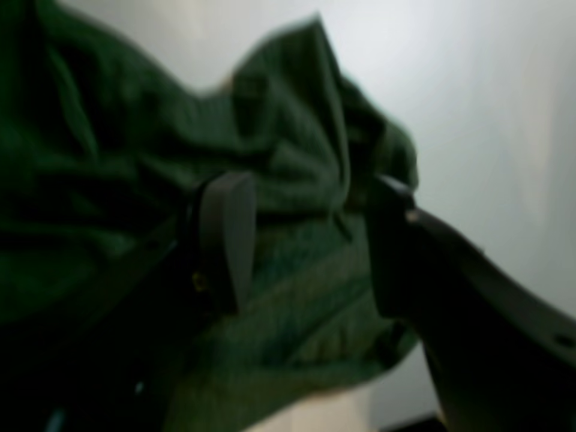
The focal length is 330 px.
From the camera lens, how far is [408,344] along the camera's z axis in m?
0.203

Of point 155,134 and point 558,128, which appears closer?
point 155,134

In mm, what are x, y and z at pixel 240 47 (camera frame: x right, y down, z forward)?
(-24, -88, 173)

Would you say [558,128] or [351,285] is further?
[558,128]

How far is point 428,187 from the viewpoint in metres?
0.216

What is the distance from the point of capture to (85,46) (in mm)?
143

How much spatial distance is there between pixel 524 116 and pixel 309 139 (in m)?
0.206

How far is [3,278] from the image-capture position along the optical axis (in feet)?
0.467

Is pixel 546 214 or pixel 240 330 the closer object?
pixel 240 330

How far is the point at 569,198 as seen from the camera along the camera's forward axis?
266 mm

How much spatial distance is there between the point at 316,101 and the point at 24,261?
145 millimetres

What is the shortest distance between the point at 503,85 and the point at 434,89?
0.068 meters

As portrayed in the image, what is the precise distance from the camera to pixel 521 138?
244 millimetres

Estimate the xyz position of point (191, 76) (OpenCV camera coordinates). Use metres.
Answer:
(-0.047, -0.069, 0.166)

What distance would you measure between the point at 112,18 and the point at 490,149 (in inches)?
9.72

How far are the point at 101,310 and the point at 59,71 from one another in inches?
5.03

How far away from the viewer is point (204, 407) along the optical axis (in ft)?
0.540

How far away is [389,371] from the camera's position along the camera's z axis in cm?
20.5

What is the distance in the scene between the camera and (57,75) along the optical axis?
0.143m

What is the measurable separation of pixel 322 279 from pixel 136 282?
0.125m

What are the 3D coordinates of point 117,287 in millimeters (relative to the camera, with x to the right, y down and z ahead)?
(-34, 14, 67)
